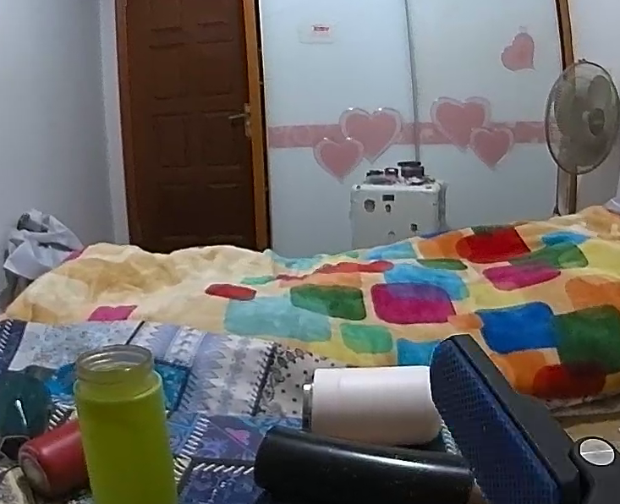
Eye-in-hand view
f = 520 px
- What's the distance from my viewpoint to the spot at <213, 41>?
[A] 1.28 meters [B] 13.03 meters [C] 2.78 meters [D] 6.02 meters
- [C]
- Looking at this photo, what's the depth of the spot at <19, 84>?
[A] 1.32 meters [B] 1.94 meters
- [B]
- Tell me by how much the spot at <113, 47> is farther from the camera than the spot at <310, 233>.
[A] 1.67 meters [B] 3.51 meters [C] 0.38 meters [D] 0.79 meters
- [C]
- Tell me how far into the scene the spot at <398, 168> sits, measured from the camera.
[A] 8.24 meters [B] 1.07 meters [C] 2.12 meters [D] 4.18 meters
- [C]
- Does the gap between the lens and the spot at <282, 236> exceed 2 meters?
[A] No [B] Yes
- [B]
